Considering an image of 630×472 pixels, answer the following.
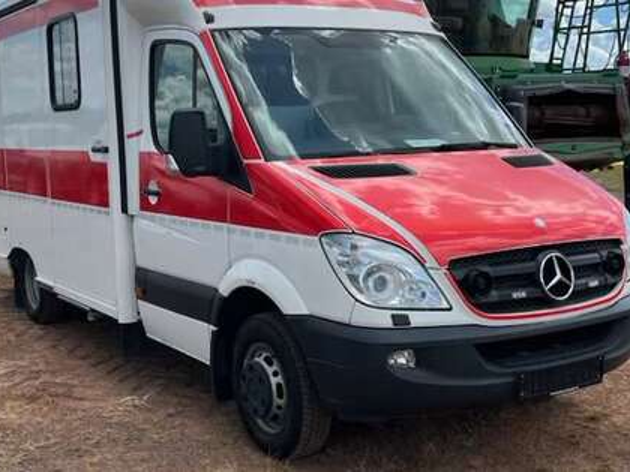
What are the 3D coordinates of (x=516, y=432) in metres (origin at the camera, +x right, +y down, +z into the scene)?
(1.11, 1.08, 5.11)

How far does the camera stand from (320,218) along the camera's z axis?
4.13 metres

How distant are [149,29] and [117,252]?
4.65 ft

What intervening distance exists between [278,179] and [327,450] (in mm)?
1483

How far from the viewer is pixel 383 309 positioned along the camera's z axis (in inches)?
158

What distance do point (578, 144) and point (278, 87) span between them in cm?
571

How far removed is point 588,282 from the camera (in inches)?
175

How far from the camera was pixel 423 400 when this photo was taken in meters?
4.10

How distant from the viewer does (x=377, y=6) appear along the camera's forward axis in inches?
218

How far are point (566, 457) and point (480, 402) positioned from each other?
914mm

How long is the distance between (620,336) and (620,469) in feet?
2.18

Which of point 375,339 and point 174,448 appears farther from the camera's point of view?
point 174,448

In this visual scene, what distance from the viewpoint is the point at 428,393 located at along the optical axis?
4080 mm

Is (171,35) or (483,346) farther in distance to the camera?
(171,35)

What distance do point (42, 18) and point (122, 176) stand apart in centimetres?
182

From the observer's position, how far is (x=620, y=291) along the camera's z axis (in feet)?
15.1

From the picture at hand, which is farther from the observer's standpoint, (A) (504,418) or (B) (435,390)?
(A) (504,418)

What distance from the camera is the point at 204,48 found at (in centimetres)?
494

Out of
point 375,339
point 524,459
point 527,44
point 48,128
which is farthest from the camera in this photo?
point 527,44

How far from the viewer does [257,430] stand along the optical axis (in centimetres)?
479

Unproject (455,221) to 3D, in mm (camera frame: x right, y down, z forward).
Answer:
(630, -67, 4165)

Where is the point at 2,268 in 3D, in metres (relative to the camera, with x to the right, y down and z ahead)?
(-2.91, 0.31, 8.39)

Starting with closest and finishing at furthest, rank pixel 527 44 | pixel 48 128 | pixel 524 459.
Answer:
pixel 524 459, pixel 48 128, pixel 527 44
